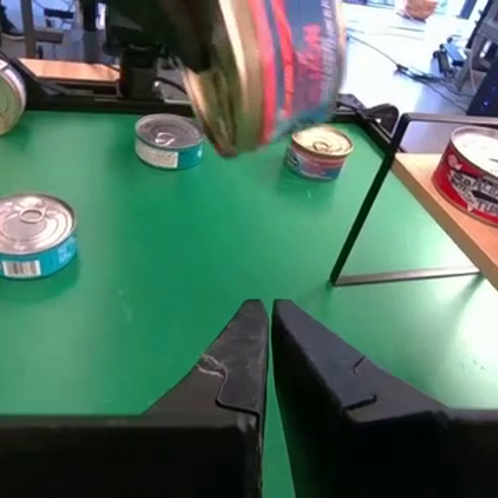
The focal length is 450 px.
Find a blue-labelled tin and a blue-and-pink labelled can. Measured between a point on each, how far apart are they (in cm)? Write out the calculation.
Blue-labelled tin: at (168, 132), depth ~ 55.9 cm
Blue-and-pink labelled can: at (321, 147), depth ~ 57.6 cm
Gap across the image ~ 19.4 cm
Depth gap = 57.6 - 55.9 = 1.7 cm
Distance = sqrt(gap across the image**2 + depth gap**2) = sqrt(19.4**2 + 1.7**2) = 19.5 cm
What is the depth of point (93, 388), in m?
0.321
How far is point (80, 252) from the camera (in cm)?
42.2
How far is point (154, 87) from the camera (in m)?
0.653
